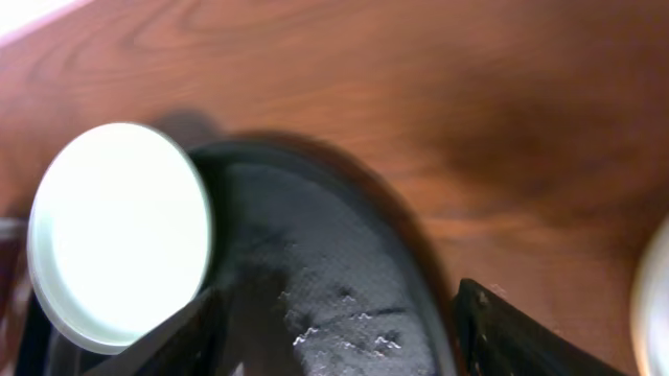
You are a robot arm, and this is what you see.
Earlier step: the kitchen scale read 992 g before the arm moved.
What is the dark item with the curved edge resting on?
A brown wooden-looking surface.
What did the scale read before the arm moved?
The scale read 992 g.
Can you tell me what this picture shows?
A blurry close-up shows a dark, curved-edged item on a brown wooden-looking surface, with a white rounded object at the left and part of another pale object at the right edge.
Does the spot at pixel column 343, row 214 appear deeper in the image than the spot at pixel column 535, row 307? Yes or no?
yes
Say the depth of the spot at pixel column 481, row 126. In millimetres, please. Leave out the unit.
219
Say how far the spot at pixel column 477, row 215 is from the black tray at column 313, row 282. In millimetres, please. Leave out the unit.
118
Estimate depth: the black tray at column 313, row 282. In millimetres, please. Leave out the unit.
238
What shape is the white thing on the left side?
It looks like a rounded oval.
